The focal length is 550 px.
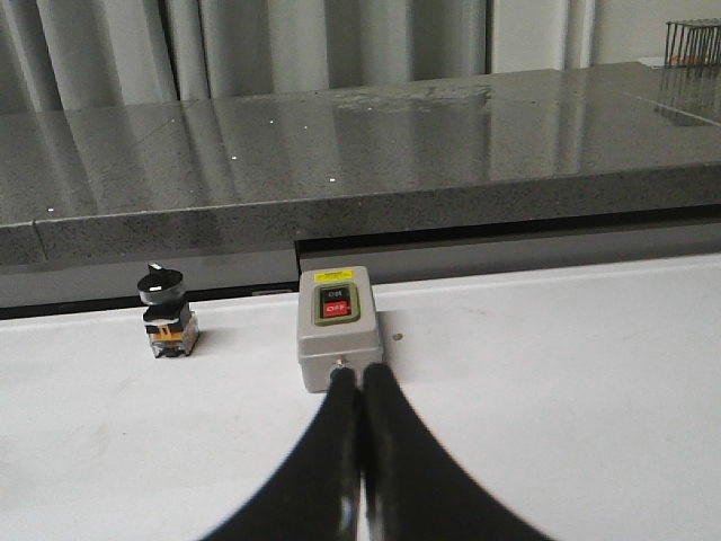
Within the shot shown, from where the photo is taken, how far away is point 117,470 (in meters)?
0.351

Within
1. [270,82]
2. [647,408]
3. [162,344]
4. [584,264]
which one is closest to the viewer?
[647,408]

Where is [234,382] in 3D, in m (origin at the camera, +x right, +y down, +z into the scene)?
(-0.092, 0.095, 0.421)

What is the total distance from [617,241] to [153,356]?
0.439 metres

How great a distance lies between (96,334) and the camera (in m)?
0.496

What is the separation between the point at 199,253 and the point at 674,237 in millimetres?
456

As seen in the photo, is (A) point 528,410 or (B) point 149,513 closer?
(B) point 149,513

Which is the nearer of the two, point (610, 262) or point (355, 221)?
point (355, 221)

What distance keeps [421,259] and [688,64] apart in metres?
0.713

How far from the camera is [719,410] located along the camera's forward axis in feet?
1.182

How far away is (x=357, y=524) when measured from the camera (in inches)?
2.46

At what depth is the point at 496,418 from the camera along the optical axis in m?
0.369

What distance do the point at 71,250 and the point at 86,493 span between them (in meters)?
0.240

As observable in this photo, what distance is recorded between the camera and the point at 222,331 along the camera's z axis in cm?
48.7

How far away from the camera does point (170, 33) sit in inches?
40.72

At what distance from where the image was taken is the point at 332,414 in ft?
0.298

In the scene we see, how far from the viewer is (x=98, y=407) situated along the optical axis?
1.335 ft

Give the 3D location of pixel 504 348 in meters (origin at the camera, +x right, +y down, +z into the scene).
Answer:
(0.116, 0.072, 0.437)

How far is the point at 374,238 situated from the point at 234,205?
13.7cm

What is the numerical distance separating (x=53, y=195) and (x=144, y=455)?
32.2 cm

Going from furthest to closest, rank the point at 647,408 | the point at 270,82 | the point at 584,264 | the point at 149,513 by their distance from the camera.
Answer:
1. the point at 270,82
2. the point at 584,264
3. the point at 647,408
4. the point at 149,513

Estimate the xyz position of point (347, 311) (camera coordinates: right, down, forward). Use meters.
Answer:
(-0.007, 0.039, 0.402)

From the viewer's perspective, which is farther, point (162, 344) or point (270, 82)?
point (270, 82)
